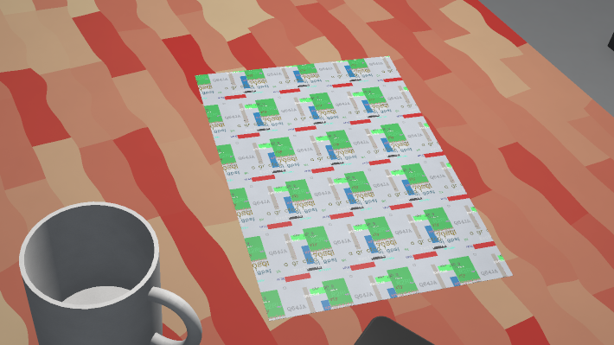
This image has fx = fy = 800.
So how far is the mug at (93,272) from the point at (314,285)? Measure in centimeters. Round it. roughly 17 cm
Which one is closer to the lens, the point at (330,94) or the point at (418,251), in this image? The point at (418,251), I think.
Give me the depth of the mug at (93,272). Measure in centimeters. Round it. 59 cm, roughly.
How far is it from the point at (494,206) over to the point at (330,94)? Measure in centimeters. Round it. 20 cm or so.
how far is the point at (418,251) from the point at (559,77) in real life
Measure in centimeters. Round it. Straight line: 31 cm.
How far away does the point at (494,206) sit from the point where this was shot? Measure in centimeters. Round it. I'd say 72 cm.
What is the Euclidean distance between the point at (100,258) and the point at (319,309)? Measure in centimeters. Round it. About 17 cm apart.
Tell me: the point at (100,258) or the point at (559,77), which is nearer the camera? That would be the point at (100,258).
